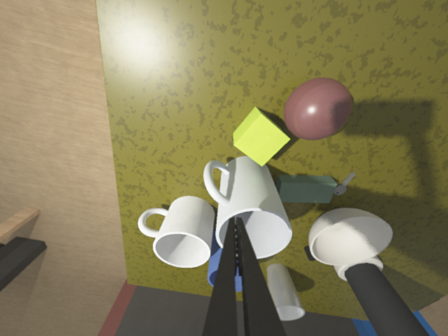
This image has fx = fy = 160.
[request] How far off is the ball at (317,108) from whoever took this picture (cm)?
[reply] 15.8 centimetres.
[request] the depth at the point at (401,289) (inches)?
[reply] Looks like 16.8 inches.
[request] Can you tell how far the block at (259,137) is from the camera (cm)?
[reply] It's roughly 19.2 centimetres from the lens.
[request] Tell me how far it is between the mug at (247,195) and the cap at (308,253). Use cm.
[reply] Straight line: 26.9 centimetres.
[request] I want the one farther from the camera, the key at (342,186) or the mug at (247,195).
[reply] the key
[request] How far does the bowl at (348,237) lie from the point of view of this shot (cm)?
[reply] I'd estimate 32.0 centimetres.
